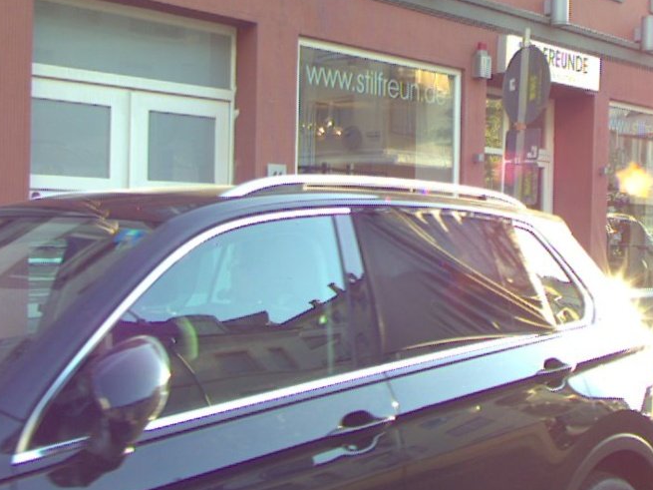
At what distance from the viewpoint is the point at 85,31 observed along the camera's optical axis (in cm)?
744

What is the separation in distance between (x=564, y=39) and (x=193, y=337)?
30.1 ft

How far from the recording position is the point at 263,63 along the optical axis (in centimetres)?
842

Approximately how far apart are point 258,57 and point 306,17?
70cm

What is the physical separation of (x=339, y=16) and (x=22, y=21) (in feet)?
10.9

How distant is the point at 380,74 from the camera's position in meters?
11.3

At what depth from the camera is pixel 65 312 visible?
138 inches

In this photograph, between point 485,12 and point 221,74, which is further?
point 485,12

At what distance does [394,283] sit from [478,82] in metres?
8.30

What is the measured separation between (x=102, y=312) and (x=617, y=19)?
10.9m

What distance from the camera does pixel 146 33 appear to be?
7870 mm

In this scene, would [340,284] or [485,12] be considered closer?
[340,284]

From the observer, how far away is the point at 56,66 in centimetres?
724

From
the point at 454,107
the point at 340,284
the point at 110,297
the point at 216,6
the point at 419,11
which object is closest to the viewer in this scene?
the point at 340,284

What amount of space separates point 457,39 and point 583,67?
7.60ft

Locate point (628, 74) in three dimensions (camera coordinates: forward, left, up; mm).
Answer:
(13293, -3930, 2157)

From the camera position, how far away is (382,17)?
31.2 feet

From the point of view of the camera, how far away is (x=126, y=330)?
3.54 metres

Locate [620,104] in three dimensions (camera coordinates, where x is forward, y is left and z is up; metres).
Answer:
(14.00, -4.02, 1.88)

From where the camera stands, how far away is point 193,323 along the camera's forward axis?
3.90 m

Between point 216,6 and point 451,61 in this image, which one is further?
point 451,61

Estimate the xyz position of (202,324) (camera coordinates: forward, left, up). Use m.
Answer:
(3.84, 0.49, -0.30)

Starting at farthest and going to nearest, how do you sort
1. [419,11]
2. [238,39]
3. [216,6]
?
[419,11], [238,39], [216,6]
